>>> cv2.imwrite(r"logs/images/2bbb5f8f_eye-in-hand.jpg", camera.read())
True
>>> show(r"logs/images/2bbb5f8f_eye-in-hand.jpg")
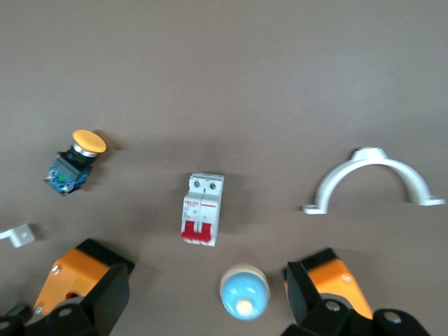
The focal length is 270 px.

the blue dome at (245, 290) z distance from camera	325 millimetres.
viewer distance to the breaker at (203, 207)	283 millimetres.
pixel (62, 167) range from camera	321 millimetres.
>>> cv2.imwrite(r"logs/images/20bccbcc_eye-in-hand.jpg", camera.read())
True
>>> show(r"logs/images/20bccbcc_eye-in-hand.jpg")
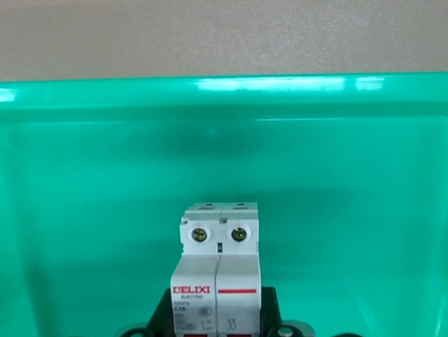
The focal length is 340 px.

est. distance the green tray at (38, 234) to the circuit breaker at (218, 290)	160 millimetres.
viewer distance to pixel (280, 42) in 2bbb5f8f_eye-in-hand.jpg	307 millimetres.
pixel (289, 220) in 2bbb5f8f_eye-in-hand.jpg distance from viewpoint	343 millimetres.
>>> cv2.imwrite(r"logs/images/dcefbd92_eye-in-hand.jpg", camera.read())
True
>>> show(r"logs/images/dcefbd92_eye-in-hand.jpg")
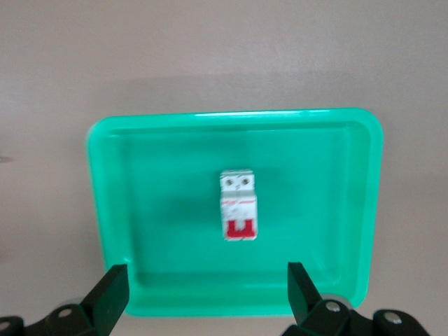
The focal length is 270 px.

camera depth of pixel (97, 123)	298 millimetres.
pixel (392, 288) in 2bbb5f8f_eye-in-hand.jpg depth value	350 millimetres.
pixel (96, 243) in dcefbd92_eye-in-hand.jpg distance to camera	367 millimetres.
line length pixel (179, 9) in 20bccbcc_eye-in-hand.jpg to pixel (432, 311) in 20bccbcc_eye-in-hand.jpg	251 millimetres.
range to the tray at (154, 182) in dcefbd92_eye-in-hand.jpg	343 millimetres.
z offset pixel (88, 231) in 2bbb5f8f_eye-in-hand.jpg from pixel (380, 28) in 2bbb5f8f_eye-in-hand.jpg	71 millimetres.
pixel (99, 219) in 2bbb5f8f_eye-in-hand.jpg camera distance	363 millimetres.
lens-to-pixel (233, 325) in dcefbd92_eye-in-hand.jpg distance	395 millimetres.
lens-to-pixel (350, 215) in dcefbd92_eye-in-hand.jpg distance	338 millimetres.
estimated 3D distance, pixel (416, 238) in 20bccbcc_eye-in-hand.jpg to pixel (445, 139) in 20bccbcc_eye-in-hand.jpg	66 millimetres.
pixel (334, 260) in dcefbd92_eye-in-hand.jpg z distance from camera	363 millimetres.
